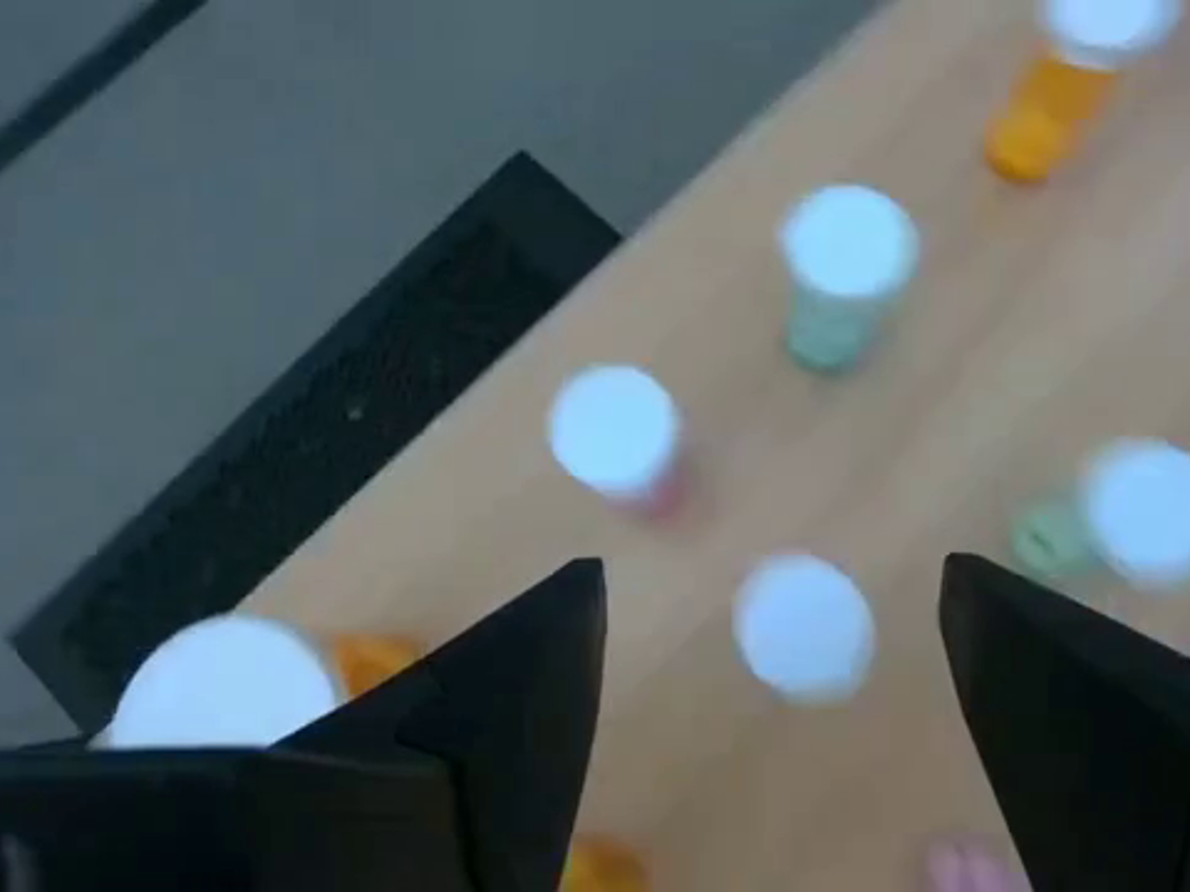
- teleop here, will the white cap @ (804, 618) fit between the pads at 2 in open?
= yes
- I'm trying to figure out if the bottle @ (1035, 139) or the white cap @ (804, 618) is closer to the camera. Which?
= white cap
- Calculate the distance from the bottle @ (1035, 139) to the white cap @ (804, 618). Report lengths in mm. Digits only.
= 158
